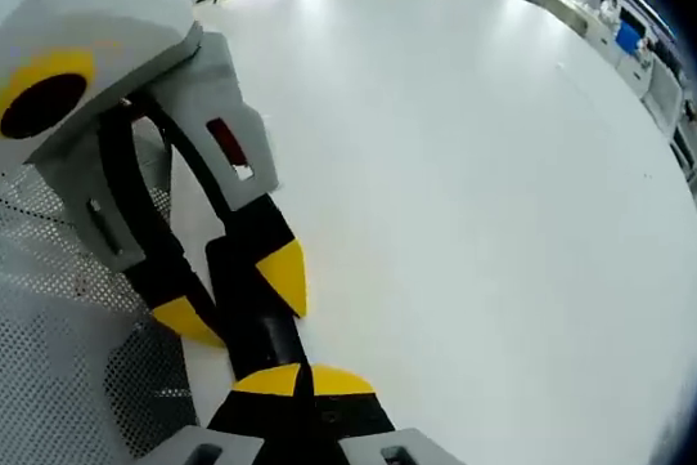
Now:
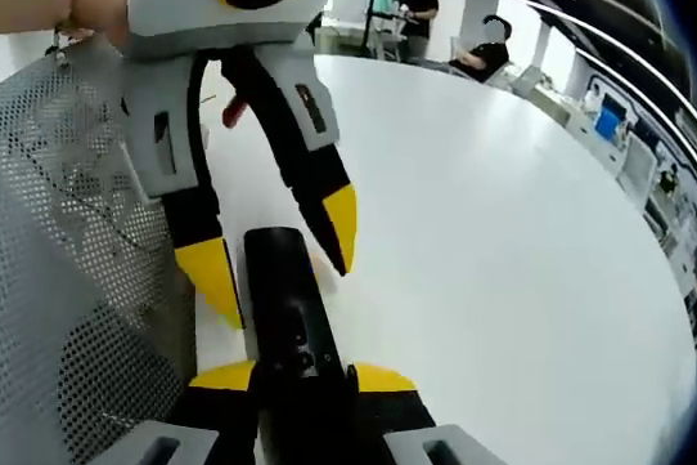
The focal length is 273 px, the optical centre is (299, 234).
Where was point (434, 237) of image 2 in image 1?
[429, 213]
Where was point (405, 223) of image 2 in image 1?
[395, 197]
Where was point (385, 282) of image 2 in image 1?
[365, 282]
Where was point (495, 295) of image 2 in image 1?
[500, 284]
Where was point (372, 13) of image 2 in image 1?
out of view
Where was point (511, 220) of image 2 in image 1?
[529, 174]
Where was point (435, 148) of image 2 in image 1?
[435, 81]
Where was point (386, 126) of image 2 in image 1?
[374, 60]
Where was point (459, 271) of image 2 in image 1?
[458, 256]
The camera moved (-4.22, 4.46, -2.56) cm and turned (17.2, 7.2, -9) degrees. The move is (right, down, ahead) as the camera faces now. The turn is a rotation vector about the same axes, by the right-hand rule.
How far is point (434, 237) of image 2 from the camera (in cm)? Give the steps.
In image 1: (429, 213)
Lens distortion: too large to triangulate
Depth ≈ 19.0 cm
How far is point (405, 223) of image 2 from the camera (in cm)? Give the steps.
In image 1: (395, 197)
Lens distortion: small
Corrected for the turn = (395, 197) rotated by (-17.2, -7.2, 9) degrees = (357, 292)
Disparity in y = 292 - 223 = 69 px
Pixels from centre = 292 - 234 = 58 px
Depth = (focal length * move down - pixels from centre * move ahead) / disparity = (273 * 4.46 - 58 * (-2.56)) / 69 = (1217.58 - (-148.48)) / 69 = 1366.06 / 69 = 19.8 cm
